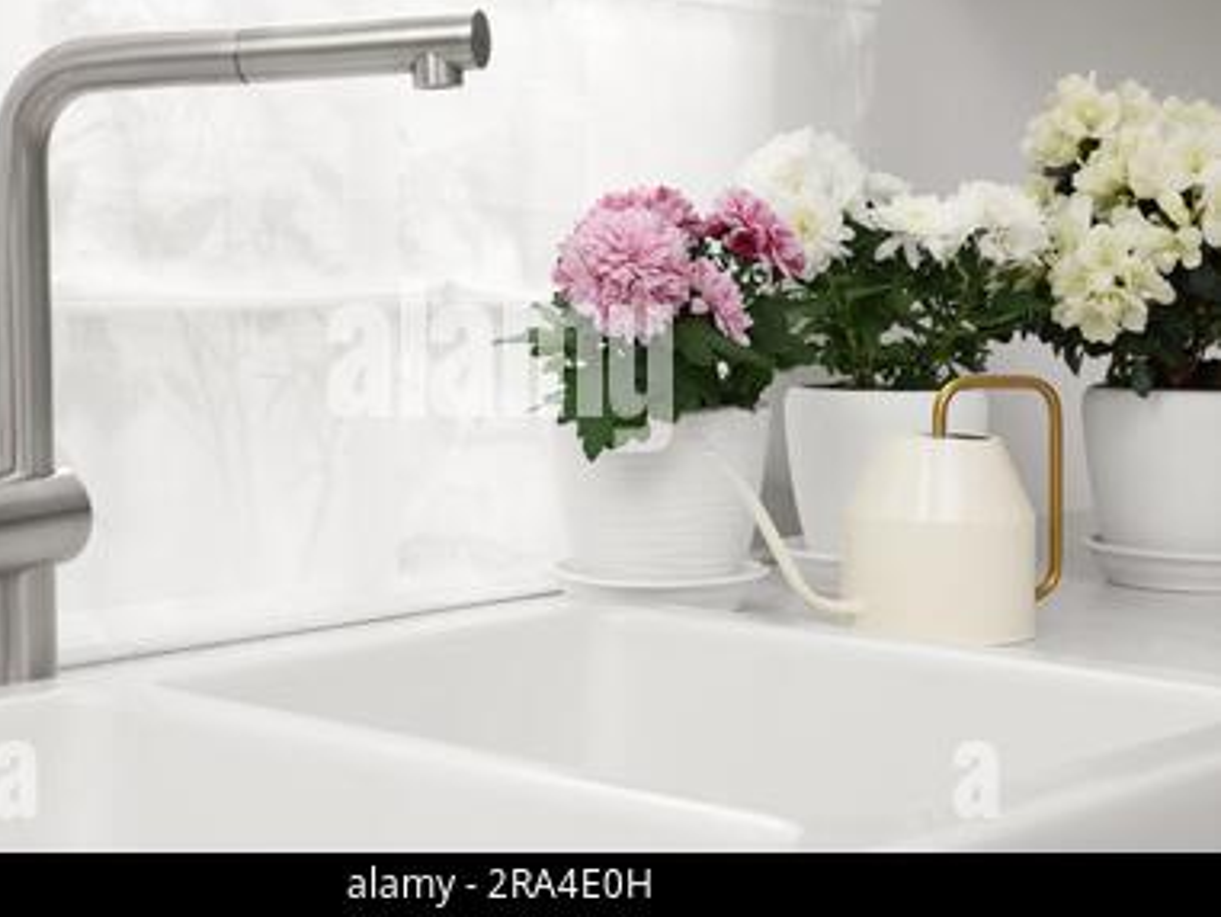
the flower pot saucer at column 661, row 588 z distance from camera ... 222 cm.
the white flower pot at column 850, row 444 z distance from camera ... 237 cm.
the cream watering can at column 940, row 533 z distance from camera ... 217 cm.
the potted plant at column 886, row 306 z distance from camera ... 238 cm.
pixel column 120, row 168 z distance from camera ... 208 cm.
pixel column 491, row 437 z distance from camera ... 232 cm.
